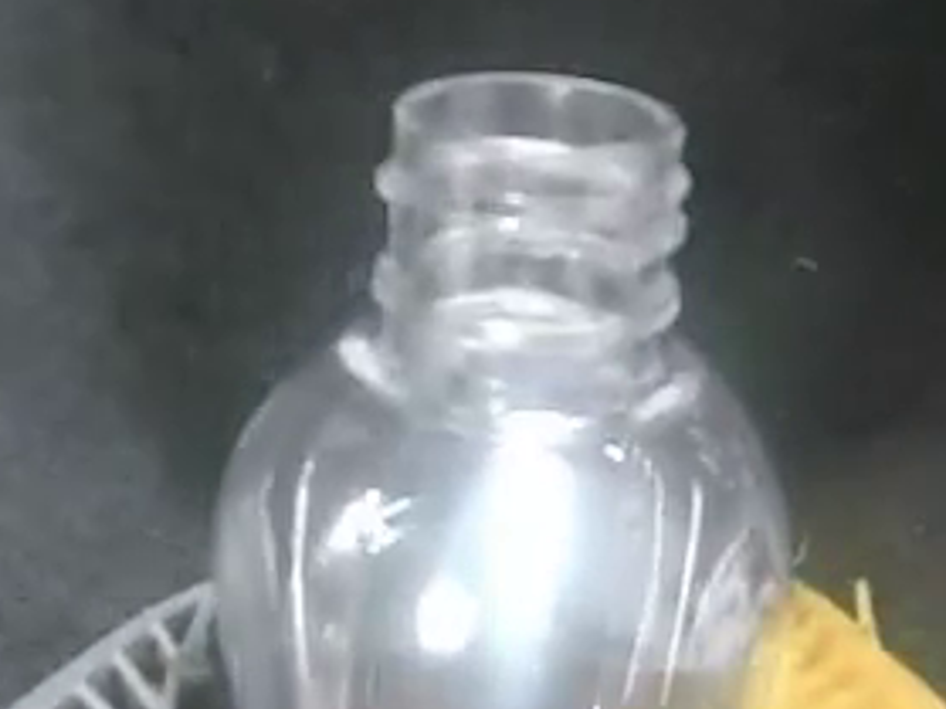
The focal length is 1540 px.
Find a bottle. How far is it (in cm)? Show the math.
Location: (503, 571)
Edges: (225, 659), (747, 659)
Apparent size = 747 - 225 = 522 px
Real size ≈ 3.8 cm
Depth = focal length * real size / apparent size = 1540 * 3.8 / 522 = 11.2 cm
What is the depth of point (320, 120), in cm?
11.5
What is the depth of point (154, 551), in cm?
13.1
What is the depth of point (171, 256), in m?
0.119
